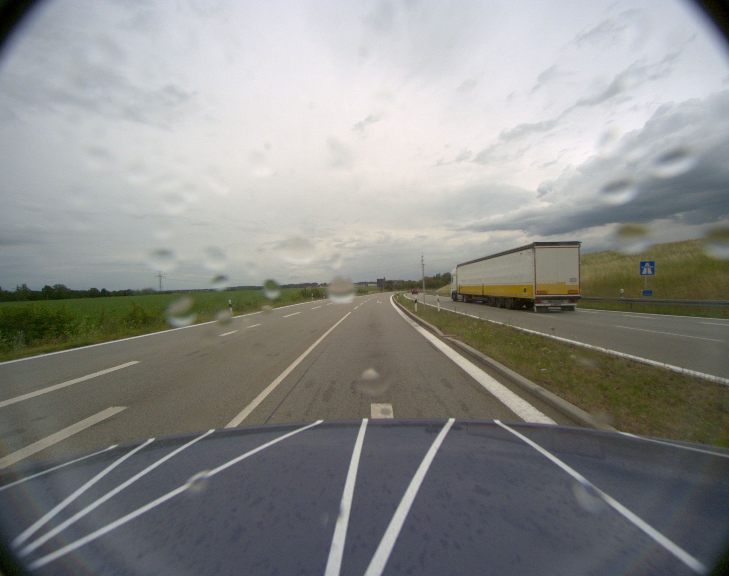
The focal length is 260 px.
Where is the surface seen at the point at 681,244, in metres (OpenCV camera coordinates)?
(40.07, -5.85, 32.55)

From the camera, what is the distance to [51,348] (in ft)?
27.0

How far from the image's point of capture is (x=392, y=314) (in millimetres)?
16446

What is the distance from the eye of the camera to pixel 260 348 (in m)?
7.31

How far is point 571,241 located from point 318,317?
1424 centimetres

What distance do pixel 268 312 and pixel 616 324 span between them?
66.6 feet

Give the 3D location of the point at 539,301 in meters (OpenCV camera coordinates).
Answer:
(9.78, 0.57, 14.42)

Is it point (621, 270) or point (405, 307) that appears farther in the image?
point (621, 270)

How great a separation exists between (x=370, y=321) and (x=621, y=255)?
42.9 m

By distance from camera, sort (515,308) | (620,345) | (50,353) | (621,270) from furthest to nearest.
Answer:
1. (621,270)
2. (515,308)
3. (50,353)
4. (620,345)

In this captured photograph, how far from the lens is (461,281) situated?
2673 cm

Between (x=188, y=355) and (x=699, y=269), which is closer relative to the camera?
(x=188, y=355)

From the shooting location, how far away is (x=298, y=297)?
35.4m

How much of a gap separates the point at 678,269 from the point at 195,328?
1461 inches

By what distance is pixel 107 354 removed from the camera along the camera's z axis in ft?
24.1

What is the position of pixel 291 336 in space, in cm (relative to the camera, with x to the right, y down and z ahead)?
(-263, 161, 903)

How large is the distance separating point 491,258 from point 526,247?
4220 millimetres

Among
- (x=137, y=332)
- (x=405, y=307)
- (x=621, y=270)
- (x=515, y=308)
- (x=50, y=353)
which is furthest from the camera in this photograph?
(x=621, y=270)

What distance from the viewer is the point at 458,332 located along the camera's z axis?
9.23 metres

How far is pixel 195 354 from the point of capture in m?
6.78

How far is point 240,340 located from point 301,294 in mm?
34190

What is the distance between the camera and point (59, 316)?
10.3 metres

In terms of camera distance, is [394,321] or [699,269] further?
[699,269]
